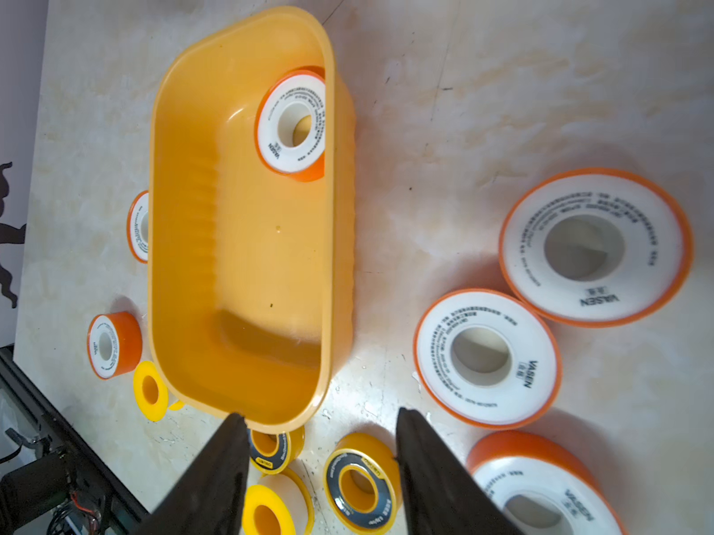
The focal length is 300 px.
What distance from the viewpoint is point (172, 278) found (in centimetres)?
23.7

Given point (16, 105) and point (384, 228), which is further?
point (16, 105)

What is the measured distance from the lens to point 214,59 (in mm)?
211

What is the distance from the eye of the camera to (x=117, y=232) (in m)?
0.349

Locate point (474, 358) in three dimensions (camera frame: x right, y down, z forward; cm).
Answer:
(7.2, 5.3, 20.0)

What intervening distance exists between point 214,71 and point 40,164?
1.493ft

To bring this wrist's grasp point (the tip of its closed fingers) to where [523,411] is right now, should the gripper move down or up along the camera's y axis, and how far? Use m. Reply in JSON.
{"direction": "down", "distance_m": 0.023}

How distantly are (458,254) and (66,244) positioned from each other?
21.02 inches

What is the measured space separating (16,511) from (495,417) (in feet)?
1.722

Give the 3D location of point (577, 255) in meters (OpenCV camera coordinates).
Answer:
(0.121, -0.006, 0.183)

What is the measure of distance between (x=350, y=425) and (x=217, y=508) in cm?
17.6

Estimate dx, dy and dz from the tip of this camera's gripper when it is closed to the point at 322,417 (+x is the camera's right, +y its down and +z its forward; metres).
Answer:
(-0.018, 0.065, 0.148)

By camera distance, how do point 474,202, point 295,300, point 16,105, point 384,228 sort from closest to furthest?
point 474,202
point 384,228
point 295,300
point 16,105

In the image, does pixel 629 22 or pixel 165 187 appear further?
pixel 165 187

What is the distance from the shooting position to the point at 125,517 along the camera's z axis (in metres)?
0.348

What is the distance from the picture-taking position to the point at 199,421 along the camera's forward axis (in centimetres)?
29.7

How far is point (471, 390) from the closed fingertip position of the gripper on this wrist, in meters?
0.113

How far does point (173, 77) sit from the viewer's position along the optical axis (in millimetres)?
214

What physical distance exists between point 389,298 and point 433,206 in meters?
0.067

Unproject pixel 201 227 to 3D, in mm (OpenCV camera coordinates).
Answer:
(-144, -34, 259)

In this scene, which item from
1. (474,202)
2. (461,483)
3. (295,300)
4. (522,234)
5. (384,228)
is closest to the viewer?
(461,483)

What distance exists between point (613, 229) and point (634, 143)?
1.81 inches

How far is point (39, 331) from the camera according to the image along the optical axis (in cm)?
43.4

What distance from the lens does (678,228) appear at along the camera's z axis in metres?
0.152

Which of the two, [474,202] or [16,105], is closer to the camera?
[474,202]

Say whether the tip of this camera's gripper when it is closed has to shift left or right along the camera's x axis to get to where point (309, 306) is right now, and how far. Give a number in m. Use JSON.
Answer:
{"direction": "left", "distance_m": 0.029}

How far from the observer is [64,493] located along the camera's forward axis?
1.194ft
